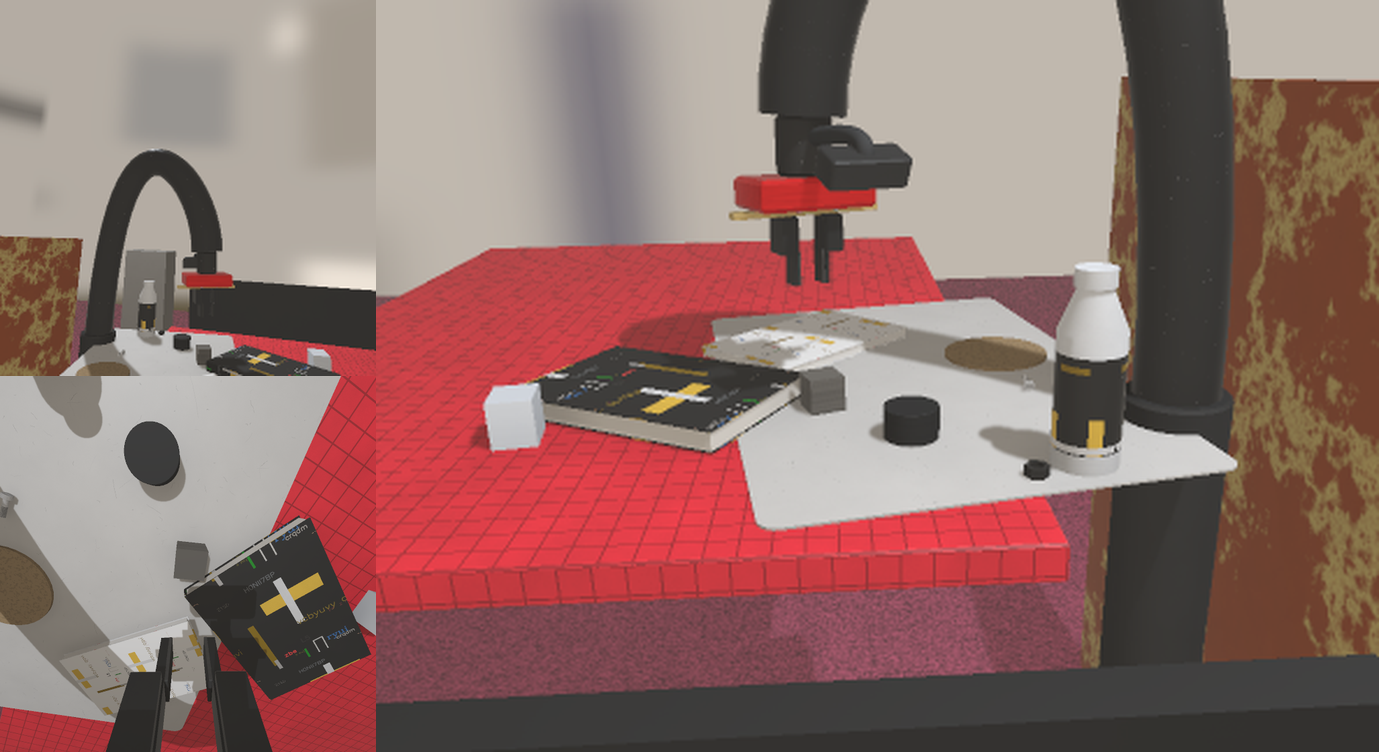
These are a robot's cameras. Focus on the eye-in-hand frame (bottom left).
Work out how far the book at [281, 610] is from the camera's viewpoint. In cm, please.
Somewhere near 21.4 cm.

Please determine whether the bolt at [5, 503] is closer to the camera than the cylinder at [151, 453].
No.

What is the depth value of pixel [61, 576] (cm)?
21.1 cm.

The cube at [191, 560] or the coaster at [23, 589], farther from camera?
I think the coaster.

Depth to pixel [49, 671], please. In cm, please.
Looks like 26.3 cm.

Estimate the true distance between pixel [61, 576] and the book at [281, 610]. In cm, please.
~26.1 cm

